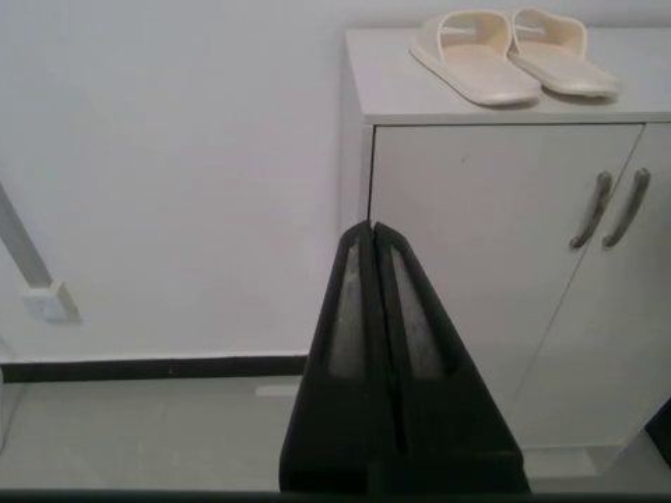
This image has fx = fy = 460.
the spot at <544, 294> camera range ... 60.2 centimetres.
deeper of the spot at <249, 424> and the spot at <487, 166> ... The spot at <249, 424>.
camera proximity the spot at <21, 376> vs the spot at <599, 274> ... The spot at <599, 274>.
distance from camera to the spot at <503, 210> ... 50.8 centimetres.
distance the spot at <487, 166> to the spot at <503, 210> ... 6.3 centimetres.
